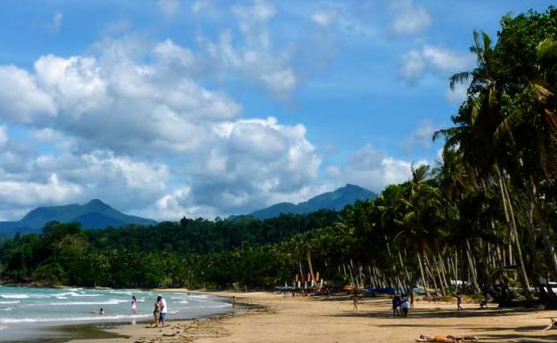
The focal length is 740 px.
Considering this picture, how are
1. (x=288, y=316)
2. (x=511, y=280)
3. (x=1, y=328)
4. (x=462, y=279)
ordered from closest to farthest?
1. (x=1, y=328)
2. (x=288, y=316)
3. (x=511, y=280)
4. (x=462, y=279)

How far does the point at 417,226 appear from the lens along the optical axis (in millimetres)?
55635

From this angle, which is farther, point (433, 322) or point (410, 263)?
point (410, 263)

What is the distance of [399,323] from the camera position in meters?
34.4

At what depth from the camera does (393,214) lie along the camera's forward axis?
6084cm

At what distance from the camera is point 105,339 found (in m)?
26.8

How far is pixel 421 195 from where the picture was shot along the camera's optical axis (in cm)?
6060

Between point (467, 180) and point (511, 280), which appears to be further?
point (511, 280)

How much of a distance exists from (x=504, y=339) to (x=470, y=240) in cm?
3356

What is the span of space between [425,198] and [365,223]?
15.3 metres

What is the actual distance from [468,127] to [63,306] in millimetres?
40182

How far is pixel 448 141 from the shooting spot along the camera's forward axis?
40747mm

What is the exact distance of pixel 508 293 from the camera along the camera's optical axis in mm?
43443

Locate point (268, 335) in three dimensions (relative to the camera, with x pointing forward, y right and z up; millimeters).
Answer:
(28415, -435, -6294)

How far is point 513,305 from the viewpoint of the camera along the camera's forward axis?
4190cm

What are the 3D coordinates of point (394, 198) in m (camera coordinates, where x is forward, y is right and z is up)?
(65.15, 9.86, -2.32)

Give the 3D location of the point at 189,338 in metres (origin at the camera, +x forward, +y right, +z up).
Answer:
(27.03, -3.28, -6.16)

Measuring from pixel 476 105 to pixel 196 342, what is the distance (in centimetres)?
1658

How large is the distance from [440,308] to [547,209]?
31.7 feet

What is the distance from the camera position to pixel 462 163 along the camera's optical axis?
4268cm

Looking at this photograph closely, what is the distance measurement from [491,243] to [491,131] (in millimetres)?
27935

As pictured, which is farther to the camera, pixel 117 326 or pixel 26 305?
pixel 26 305

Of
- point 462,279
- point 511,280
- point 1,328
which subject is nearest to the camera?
point 1,328
